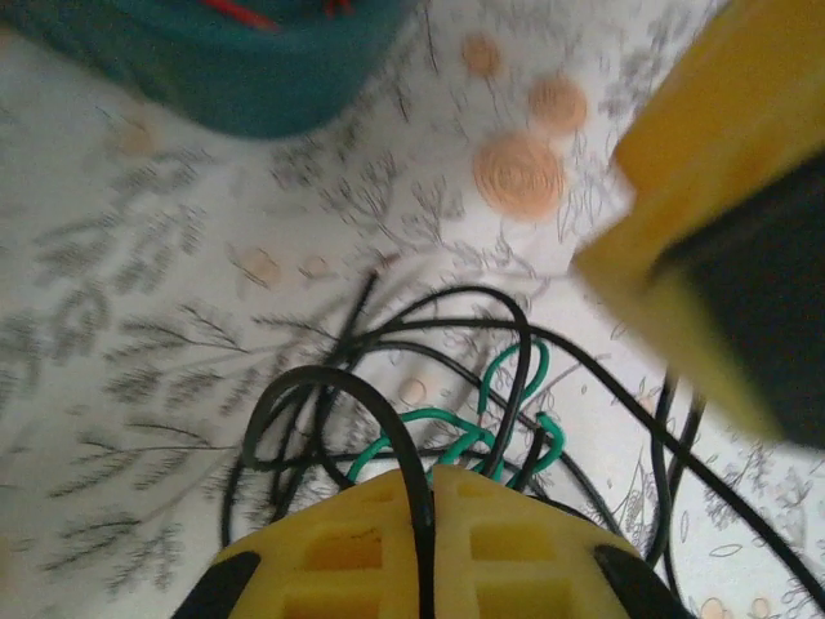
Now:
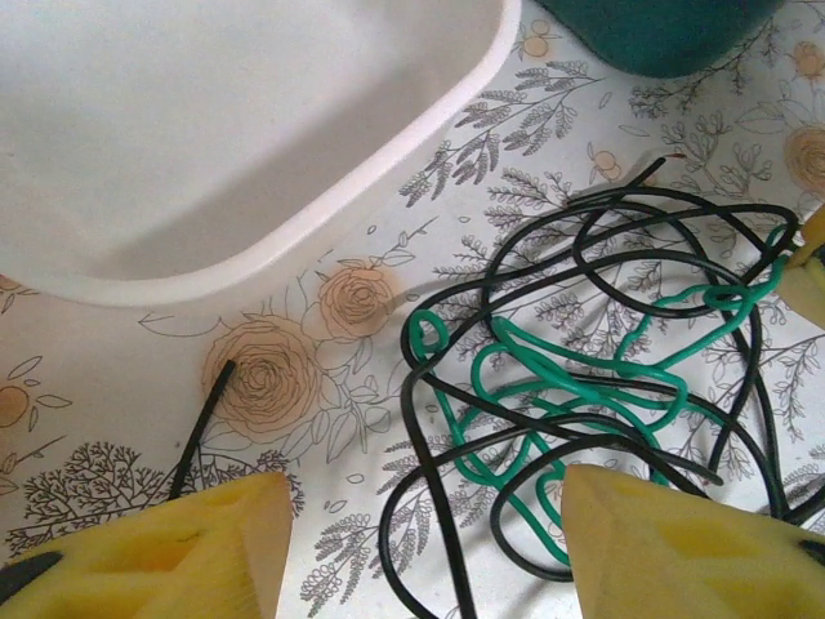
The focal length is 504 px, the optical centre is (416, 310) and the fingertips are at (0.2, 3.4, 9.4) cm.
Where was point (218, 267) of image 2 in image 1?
out of view
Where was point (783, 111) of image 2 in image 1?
[462, 126]
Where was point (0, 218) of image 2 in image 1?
out of view
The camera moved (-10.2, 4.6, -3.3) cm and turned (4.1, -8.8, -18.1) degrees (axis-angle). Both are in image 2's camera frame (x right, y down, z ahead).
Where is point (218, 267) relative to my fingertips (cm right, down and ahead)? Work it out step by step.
Match in image 1: out of view, so can't triangulate
Depth ≈ 11.0 cm
Right of the camera = (x - centre x) · depth / focal length = (218 - 416) · 11.0 / 504 = -4.3 cm
Down from the camera = (y - centre y) · depth / focal length = (267 - 310) · 11.0 / 504 = -0.9 cm
From the fingertips = (right, down, depth) - fingertips = (-4.3, -0.9, 11.0) - (0.2, 3.4, 9.4) = (-4.5, -4.3, 1.6) cm
Between the fingers? no
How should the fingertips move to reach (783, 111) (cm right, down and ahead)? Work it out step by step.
Match in image 1: (462, 126)
Lens distortion: small
Corrected for the turn = (462, 126) rotated by (-4.1, 8.8, 18.1) degrees = (589, 196)
Disparity in x = 589 - 783 = -194 px
Pixels from centre = 589 - 416 = 173 px
Depth = (focal length · move right - pixels from centre · move ahead) / disparity = (504 · (-10.2) - 173 · (-3.3)) / (-194) = (-5140.8 - (-570.9)) / (-194) = -4569.9 / (-194) = 23.6 cm
Right of the camera ≈ 17.4 cm
Down from the camera ≈ -9.4 cm
From the fingertips = (right, down, depth) - fingertips = (17.4, -9.4, 23.6) - (0.2, 3.4, 9.4) = (17.2, -12.8, 14.2) cm
Between the fingers? no
